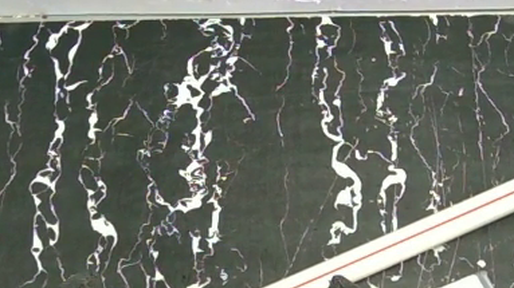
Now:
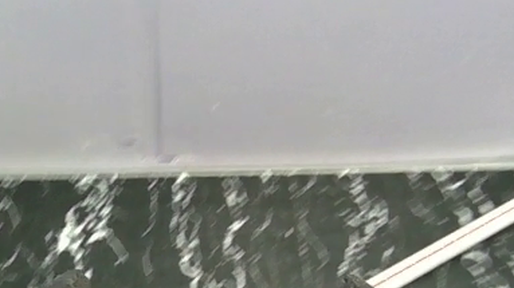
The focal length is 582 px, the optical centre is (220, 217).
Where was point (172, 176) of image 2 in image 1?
[315, 16]
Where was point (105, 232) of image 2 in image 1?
[232, 84]
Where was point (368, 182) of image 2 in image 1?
out of view
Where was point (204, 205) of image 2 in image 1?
[354, 54]
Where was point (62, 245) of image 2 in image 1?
[182, 98]
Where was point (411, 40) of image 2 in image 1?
out of view
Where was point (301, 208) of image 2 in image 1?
[481, 60]
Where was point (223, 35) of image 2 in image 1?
out of view
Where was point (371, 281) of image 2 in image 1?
out of view
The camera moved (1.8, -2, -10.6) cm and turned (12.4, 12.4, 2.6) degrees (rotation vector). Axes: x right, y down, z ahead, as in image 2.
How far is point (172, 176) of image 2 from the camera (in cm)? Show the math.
Same point in image 1: (315, 16)
Lens distortion: small
With the camera's turn undone = (315, 16) rotated by (-12.4, -12.4, -2.6) degrees = (180, 150)
Shift in y = 150 − 176 = -26 px
Pixels from centre = 150 − 217 = -67 px
Depth = (focal length × move down − pixels from centre × move ahead) / shift = (582 × (-2) − (-67) × (-10.6)) / (-26) = (-1164 − 710.2) / (-26) = -1874.2 / (-26) = 72.1 cm
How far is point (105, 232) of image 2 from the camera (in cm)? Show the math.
Same point in image 1: (232, 84)
Lens distortion: small
With the camera's turn undone = (232, 84) rotated by (-12.4, -12.4, -2.6) degrees = (102, 214)
Shift in y = 214 − 232 = -18 px
Pixels from centre = 214 − 217 = -3 px
Depth = (focal length × move down − pixels from centre × move ahead) / shift = (582 × (-2) − (-3) × (-10.6)) / (-18) = (-1164 − 31.8) / (-18) = -1195.8 / (-18) = 66.4 cm
